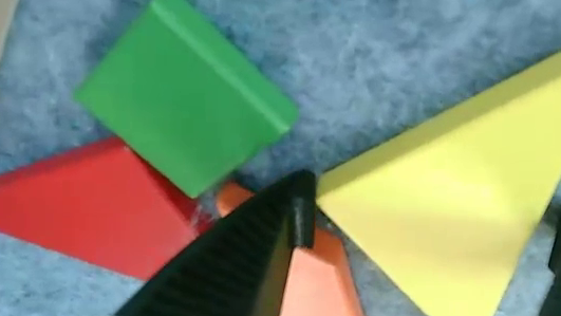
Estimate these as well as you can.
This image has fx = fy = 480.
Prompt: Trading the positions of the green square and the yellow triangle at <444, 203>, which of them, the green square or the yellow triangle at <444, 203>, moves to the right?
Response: the green square

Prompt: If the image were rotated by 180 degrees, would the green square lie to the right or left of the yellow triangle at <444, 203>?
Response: right

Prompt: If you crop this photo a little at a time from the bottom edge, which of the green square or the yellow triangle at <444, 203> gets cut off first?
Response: the yellow triangle

